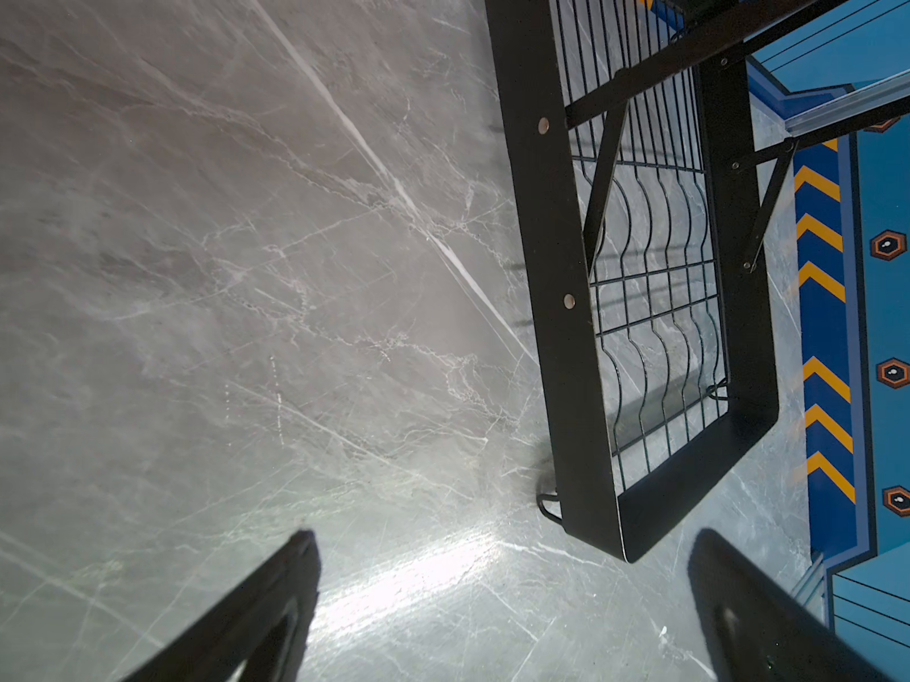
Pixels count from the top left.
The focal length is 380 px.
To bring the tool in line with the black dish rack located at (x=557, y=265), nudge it right.
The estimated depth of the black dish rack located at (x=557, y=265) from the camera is 22.6 centimeters.
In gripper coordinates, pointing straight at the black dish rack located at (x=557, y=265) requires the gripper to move up.
